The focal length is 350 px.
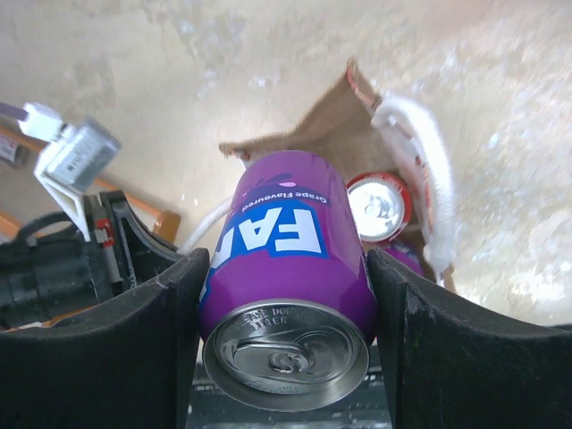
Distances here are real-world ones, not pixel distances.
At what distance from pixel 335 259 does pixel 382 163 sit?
0.316m

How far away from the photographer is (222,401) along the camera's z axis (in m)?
0.513

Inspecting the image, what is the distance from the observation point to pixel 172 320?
10.5 cm

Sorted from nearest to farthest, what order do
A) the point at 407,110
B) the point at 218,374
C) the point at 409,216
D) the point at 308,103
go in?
the point at 218,374 < the point at 407,110 < the point at 409,216 < the point at 308,103

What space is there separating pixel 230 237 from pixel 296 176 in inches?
1.74

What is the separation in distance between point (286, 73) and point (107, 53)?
28.9cm

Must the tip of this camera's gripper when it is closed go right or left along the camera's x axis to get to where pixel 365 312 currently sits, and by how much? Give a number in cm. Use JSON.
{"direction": "right", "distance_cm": 2.4}

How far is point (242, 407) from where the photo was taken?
1.646 ft

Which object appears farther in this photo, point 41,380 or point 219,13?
point 219,13

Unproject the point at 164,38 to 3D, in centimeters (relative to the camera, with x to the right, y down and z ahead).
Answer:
(-17.8, -25.1, 48.4)

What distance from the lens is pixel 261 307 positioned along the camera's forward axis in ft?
0.323

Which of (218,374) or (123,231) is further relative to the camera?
(123,231)

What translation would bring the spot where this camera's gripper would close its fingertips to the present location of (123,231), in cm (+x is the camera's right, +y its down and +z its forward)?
(-11.6, -0.7, 9.4)

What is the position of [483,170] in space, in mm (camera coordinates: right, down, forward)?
(207, -53, 374)

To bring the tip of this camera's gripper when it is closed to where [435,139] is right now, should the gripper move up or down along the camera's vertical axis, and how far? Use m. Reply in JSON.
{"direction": "up", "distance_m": 0.053}

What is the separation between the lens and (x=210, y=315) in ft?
0.356

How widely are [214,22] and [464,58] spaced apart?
0.310 meters

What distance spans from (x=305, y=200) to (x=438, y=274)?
116mm

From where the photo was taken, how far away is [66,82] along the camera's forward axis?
0.549m

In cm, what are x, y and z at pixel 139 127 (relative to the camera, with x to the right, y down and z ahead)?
(-22.4, -13.5, 51.3)

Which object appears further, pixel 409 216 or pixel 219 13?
pixel 219 13

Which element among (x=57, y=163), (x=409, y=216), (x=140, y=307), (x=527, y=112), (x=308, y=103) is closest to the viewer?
(x=140, y=307)

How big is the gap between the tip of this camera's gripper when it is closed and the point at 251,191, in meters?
0.032

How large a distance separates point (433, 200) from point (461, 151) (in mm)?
249

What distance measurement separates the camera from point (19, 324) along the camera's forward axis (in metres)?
0.231

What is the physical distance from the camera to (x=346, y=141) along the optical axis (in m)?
0.415

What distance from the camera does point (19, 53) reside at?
575mm
